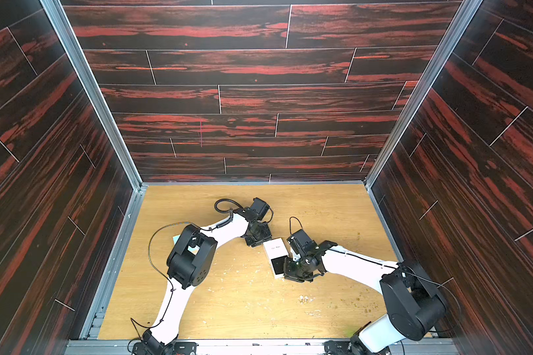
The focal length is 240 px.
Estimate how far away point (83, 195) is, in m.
0.86
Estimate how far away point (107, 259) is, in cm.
100.9
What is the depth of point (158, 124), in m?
0.99
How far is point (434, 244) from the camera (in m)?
0.84
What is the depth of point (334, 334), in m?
0.80
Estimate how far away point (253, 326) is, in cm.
81.2
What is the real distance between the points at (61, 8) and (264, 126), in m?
0.73
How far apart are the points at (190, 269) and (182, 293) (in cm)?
6.9
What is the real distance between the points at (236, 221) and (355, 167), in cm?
77.6
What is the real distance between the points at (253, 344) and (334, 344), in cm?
26.0
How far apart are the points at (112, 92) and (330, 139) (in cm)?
88.6
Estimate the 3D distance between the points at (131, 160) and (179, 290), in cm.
78.5
